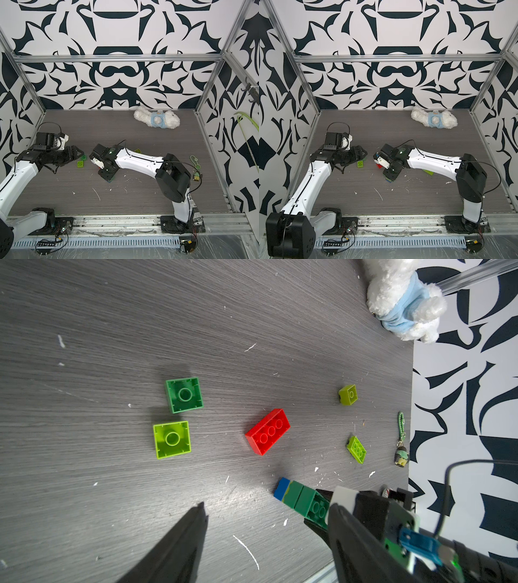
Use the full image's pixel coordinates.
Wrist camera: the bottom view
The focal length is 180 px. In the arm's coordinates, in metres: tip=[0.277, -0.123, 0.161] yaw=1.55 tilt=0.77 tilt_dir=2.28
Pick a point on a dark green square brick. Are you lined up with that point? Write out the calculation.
Dark green square brick: at (184, 394)
Going straight down, the gripper lands at: (191, 461)
Gap right in the image ≈ -0.012 m
Gap up in the image ≈ 0.072 m
Image right, in the arm's axes = (cos(yaw), sin(yaw)) = (cos(1.55), sin(1.55)) = (0.021, 1.000)
Image up, in the arm's axes = (-sin(yaw), cos(yaw)) = (-1.000, 0.021)
Move = gap right × image right + gap up × image up = -0.012 × (0.021, 1.000) + 0.072 × (-1.000, 0.021) = (-0.072, -0.010) m
New position = tip + move = (0.277, -0.123) + (-0.072, -0.010) = (0.205, -0.133) m
Length of the move = √((-0.072)² + (-0.010)²) = 0.073 m
Lined up (within 0.02 m)? 0.073 ≥ 0.02, so no
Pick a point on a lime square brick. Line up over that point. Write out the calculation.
Lime square brick: at (171, 439)
Going straight down, the gripper lands at: (191, 461)
Gap right in the image ≈ -0.025 m
Gap up in the image ≈ 0.028 m
Image right, in the arm's axes = (cos(yaw), sin(yaw)) = (cos(1.55), sin(1.55)) = (0.021, 1.000)
Image up, in the arm's axes = (-sin(yaw), cos(yaw)) = (-1.000, 0.021)
Move = gap right × image right + gap up × image up = -0.025 × (0.021, 1.000) + 0.028 × (-1.000, 0.021) = (-0.029, -0.024) m
New position = tip + move = (0.277, -0.123) + (-0.029, -0.024) = (0.248, -0.147) m
Length of the move = √((-0.029)² + (-0.024)²) = 0.038 m
Lined up before the move (within 0.02 m)? 0.038 ≥ 0.02, so no
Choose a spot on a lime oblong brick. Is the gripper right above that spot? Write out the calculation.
Lime oblong brick: at (356, 449)
Going straight down, the gripper lands at: (191, 461)
Gap right in the image ≈ 0.353 m
Gap up in the image ≈ -0.017 m (as if seen from straight overhead; perspective puts the point's pixel above the landing spot)
Image right, in the arm's axes = (cos(yaw), sin(yaw)) = (cos(1.55), sin(1.55)) = (0.021, 1.000)
Image up, in the arm's axes = (-sin(yaw), cos(yaw)) = (-1.000, 0.021)
Move = gap right × image right + gap up × image up = 0.353 × (0.021, 1.000) + (-0.017) × (-1.000, 0.021) = (0.024, 0.353) m
New position = tip + move = (0.277, -0.123) + (0.024, 0.353) = (0.301, 0.230) m
Length of the move = √(0.024² + 0.353²) = 0.354 m
Lined up (within 0.02 m)? 0.354 ≥ 0.02, so no
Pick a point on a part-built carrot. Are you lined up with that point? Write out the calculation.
Part-built carrot: at (300, 500)
Going straight down, the gripper lands at: (191, 461)
Gap right in the image ≈ 0.123 m
Gap up in the image ≈ -0.052 m
Image right, in the arm's axes = (cos(yaw), sin(yaw)) = (cos(1.55), sin(1.55)) = (0.021, 1.000)
Image up, in the arm's axes = (-sin(yaw), cos(yaw)) = (-1.000, 0.021)
Move = gap right × image right + gap up × image up = 0.123 × (0.021, 1.000) + (-0.052) × (-1.000, 0.021) = (0.055, 0.122) m
New position = tip + move = (0.277, -0.123) + (0.055, 0.122) = (0.332, -0.001) m
Length of the move = √(0.055² + 0.122²) = 0.134 m
Lined up (within 0.02 m)? 0.134 ≥ 0.02, so no
